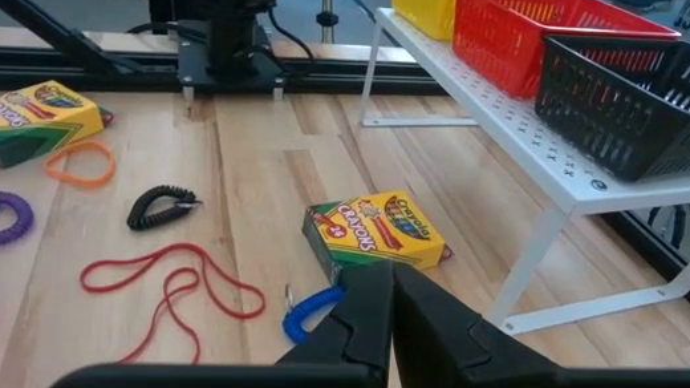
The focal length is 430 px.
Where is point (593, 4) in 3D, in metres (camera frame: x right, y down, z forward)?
(0.228, -0.173, 0.390)

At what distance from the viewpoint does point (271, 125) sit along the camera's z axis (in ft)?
1.65

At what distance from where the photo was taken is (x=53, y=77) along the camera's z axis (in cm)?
48.3

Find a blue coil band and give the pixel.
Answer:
[309,311]

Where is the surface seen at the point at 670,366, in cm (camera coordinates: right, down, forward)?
(25.2, 13.3, 31.8)

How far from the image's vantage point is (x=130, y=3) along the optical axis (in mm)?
2864

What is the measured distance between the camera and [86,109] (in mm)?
423

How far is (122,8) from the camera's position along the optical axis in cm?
275.0

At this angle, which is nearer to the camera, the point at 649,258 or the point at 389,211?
the point at 389,211

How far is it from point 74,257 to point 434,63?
1.037ft

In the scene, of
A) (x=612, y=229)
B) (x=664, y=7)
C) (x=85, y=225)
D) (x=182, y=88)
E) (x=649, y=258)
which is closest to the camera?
(x=85, y=225)

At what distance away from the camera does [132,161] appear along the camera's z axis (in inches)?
16.33

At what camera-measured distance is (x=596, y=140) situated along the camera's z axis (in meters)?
0.26

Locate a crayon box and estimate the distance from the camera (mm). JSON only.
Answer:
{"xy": [376, 230], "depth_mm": 347}

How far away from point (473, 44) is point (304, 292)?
0.784 feet

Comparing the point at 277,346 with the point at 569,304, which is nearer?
the point at 277,346

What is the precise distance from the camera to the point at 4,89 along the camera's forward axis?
47.4cm

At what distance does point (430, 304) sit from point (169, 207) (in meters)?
0.34

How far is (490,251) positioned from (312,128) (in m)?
0.25
